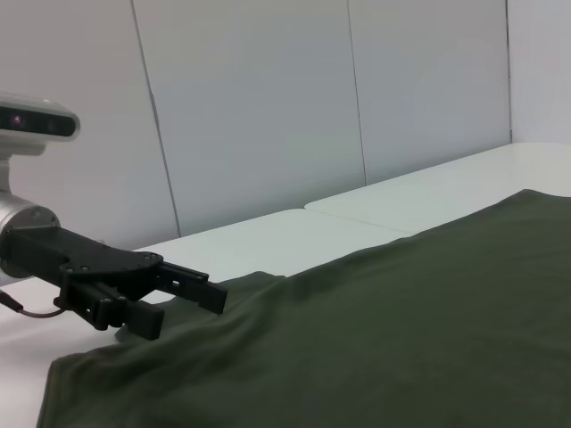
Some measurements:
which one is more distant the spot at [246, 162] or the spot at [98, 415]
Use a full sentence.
Checking the spot at [246, 162] against the spot at [98, 415], the farther from the camera turns out to be the spot at [246, 162].

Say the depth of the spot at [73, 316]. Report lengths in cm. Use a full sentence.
In this image, the depth of the spot at [73, 316] is roughly 61.5 cm.

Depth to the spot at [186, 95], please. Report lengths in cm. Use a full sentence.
The distance from the camera to the spot at [186, 95] is 90.9 cm.

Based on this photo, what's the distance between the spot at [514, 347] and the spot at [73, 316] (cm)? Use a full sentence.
The 3D distance between the spot at [514, 347] and the spot at [73, 316] comes to 46.2 cm.

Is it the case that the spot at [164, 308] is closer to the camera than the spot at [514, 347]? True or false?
false

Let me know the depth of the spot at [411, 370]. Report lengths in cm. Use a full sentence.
The estimated depth of the spot at [411, 370] from the camera is 39.0 cm.

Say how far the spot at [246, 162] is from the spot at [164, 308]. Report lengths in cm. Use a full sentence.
The spot at [246, 162] and the spot at [164, 308] are 44.5 cm apart.

